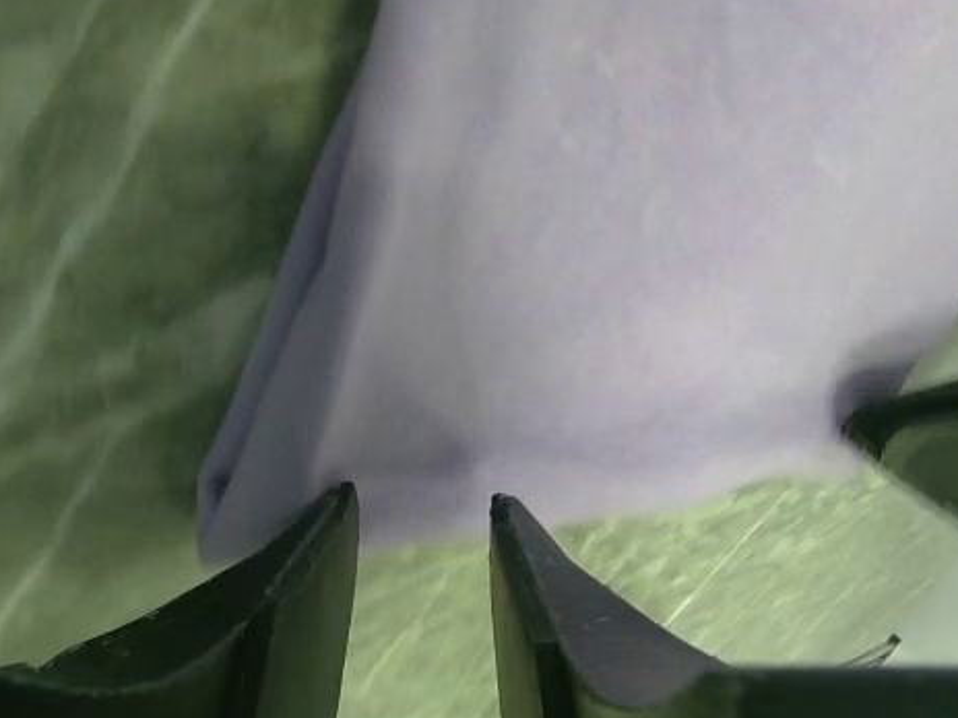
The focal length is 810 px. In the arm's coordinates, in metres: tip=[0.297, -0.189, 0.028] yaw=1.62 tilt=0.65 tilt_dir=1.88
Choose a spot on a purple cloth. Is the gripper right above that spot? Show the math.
Purple cloth: pixel (669, 176)
Spot straight below the gripper: (373, 457)
Gap right in the image ≈ 0.067 m
Gap up in the image ≈ 0.043 m
Image right, in the arm's axes = (cos(yaw), sin(yaw)) = (cos(1.62), sin(1.62)) = (-0.049, 0.999)
Image up, in the arm's axes = (-sin(yaw), cos(yaw)) = (-0.999, -0.049)
Move = gap right · image right + gap up · image up = 0.067 · (-0.049, 0.999) + 0.043 · (-0.999, -0.049) = (-0.046, 0.065) m
New position = tip + move = (0.297, -0.189) + (-0.046, 0.065) = (0.251, -0.124) m
Length of the move = √((-0.046)² + 0.065²) = 0.080 m
Lined up (within 0.02 m)? 0.080 ≥ 0.02, so no
